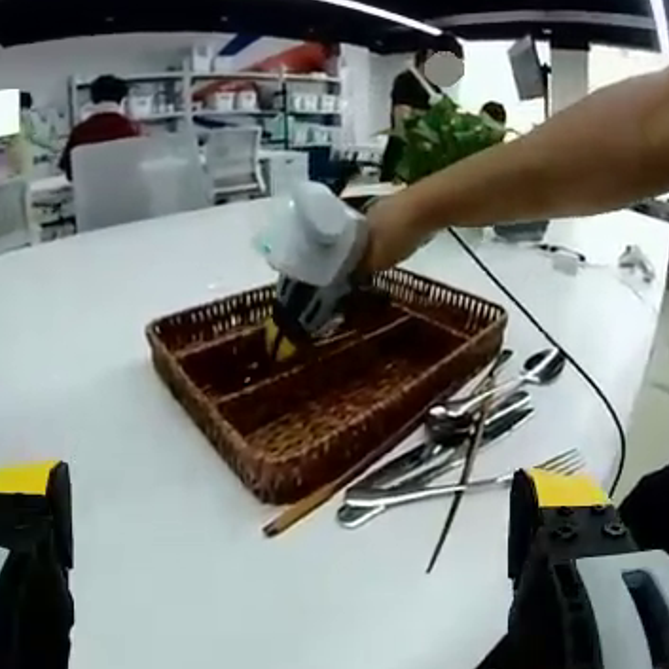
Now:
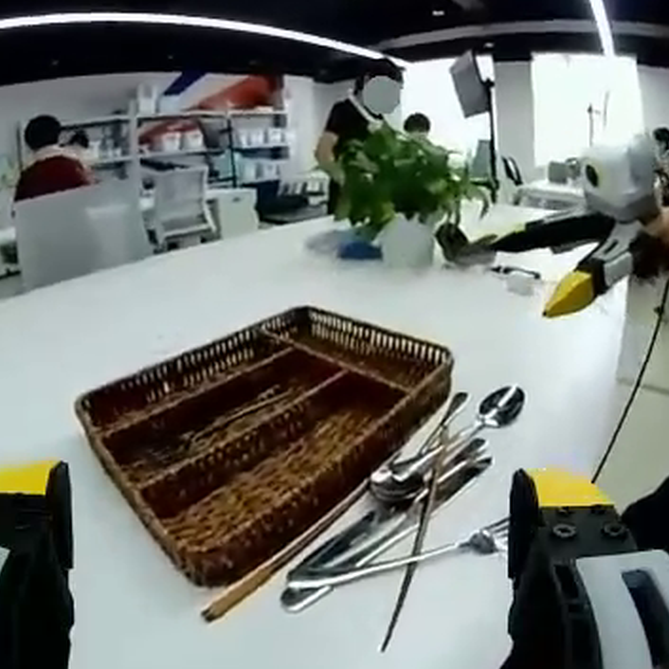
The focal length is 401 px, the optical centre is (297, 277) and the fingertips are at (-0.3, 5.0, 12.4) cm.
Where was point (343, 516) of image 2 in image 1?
[401, 444]
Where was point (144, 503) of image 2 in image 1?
[221, 416]
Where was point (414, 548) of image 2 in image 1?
[461, 479]
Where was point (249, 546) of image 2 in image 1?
[315, 464]
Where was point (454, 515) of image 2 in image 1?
[497, 455]
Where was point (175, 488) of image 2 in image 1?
[250, 406]
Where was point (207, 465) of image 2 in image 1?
[278, 389]
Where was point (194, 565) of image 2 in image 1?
[267, 479]
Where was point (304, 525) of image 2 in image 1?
[363, 451]
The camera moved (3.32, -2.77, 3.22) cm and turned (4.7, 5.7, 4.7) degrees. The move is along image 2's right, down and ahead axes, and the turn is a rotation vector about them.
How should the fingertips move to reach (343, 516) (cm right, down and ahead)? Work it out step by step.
In image 1: (401, 444)
Lens distortion: too large to triangulate
Estimated depth ≈ 28.1 cm
Right of the camera ≈ 3.8 cm
Down from the camera ≈ 19.3 cm
From the fingertips = (right, down, depth) − fingertips = (3.8, 19.3, 28.1) − (-0.3, 5.0, 12.4) = (4.1, 14.3, 15.7) cm
Would the fingertips close on that exact spot? no
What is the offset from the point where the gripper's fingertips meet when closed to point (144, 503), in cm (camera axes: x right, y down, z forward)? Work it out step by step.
In image 1: (221, 416)
Lens distortion: too large to triangulate
Estimated depth ≈ 24.3 cm
Right of the camera ≈ -11.1 cm
Down from the camera ≈ 16.4 cm
From the fingertips = (right, down, depth) − fingertips = (-11.1, 16.4, 24.3) − (-0.3, 5.0, 12.4) = (-10.8, 11.4, 11.9) cm
Would the fingertips close on that exact spot? no
